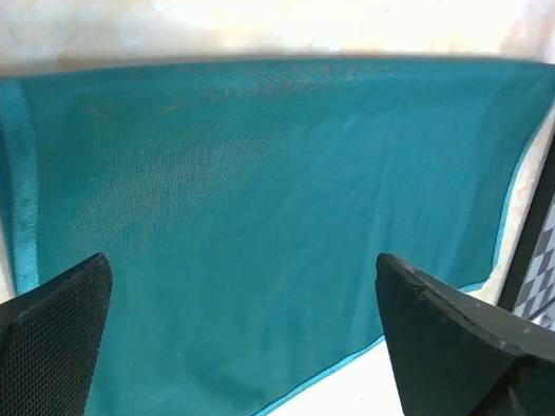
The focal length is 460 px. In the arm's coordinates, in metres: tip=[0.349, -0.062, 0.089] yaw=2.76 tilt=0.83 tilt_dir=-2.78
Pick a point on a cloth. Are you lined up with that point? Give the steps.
Cloth: at (241, 174)
Spot straight below the gripper: (142, 206)
Gap right in the picture ≈ 0.056 m
Gap up in the picture ≈ 0.005 m
Picture right, in the arm's axes = (cos(yaw), sin(yaw)) = (cos(2.76), sin(2.76)) = (-0.928, 0.372)
Picture up, in the arm's axes = (-sin(yaw), cos(yaw)) = (-0.372, -0.928)
Move = gap right * picture right + gap up * picture up = 0.056 * (-0.928, 0.372) + 0.005 * (-0.372, -0.928) = (-0.054, 0.016) m
New position = tip + move = (0.349, -0.062) + (-0.054, 0.016) = (0.295, -0.046) m
Distance to move = sqrt((-0.054)^2 + 0.016^2) = 0.056 m
Lined up (within 0.02 m)? 0.056 >= 0.02, so no
